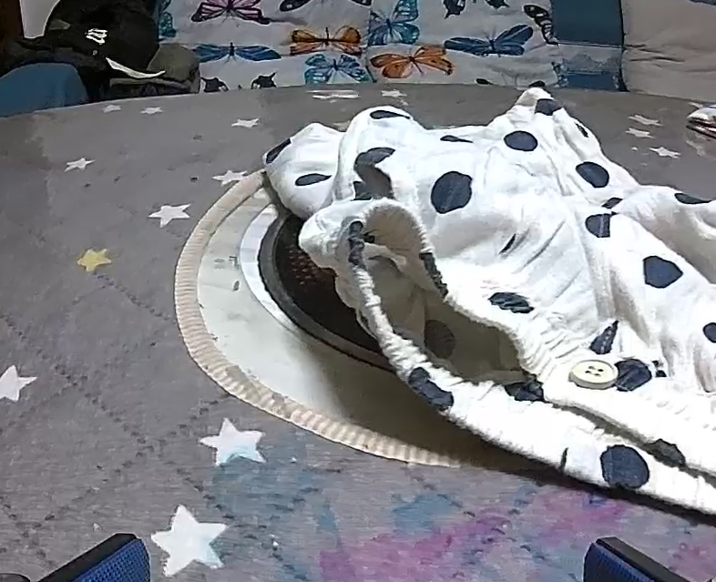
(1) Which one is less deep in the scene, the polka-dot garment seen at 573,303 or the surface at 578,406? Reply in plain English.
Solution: Looking at the polka-dot garment seen at 573,303 and the surface at 578,406, the camera sits closer to the surface at 578,406.
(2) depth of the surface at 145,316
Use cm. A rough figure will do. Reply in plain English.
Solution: From where the picture was taken, the surface at 145,316 is about 29 centimeters away.
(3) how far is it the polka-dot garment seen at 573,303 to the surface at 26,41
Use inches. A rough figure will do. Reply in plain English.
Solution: A straight line from the polka-dot garment seen at 573,303 to the surface at 26,41 would be 67 inches long.
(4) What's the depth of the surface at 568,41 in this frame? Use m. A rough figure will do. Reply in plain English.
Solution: The depth of the surface at 568,41 is 2.01 meters.
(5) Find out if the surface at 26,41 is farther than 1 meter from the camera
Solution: Yes.
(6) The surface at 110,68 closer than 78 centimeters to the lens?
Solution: No.
